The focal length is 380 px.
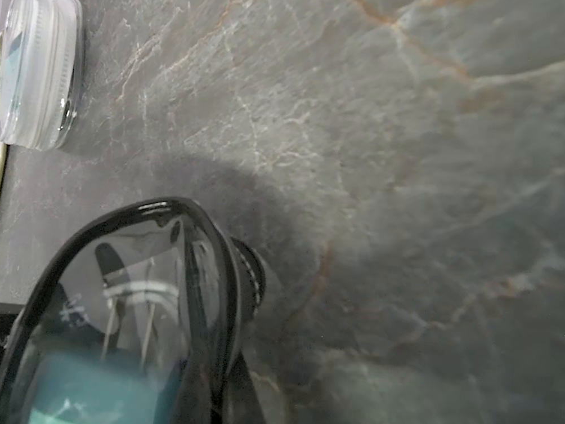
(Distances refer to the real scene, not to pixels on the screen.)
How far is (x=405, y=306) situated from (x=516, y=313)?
0.060 ft

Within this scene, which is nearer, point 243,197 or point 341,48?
point 341,48

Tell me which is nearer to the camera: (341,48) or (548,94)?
(548,94)

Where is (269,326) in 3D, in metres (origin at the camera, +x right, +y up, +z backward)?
(-0.005, -0.028, -0.109)

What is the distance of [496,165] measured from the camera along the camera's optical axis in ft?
0.25

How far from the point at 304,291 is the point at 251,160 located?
3.9cm

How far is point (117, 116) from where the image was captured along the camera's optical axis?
0.18 m

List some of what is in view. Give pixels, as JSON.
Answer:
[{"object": "teal square charger block", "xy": [94, 416]}, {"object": "white-rimmed round clear case", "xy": [51, 66]}]

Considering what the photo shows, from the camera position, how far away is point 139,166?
0.530 feet

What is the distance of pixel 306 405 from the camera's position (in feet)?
0.33

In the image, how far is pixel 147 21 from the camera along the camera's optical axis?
6.44 inches

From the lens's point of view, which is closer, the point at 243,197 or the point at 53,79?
the point at 243,197

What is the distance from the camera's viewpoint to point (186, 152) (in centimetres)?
13.8

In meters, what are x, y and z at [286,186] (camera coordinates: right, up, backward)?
(0.000, 0.007, -0.106)

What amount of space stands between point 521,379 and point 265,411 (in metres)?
0.06

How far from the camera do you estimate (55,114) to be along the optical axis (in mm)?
210

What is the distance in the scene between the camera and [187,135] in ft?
0.45
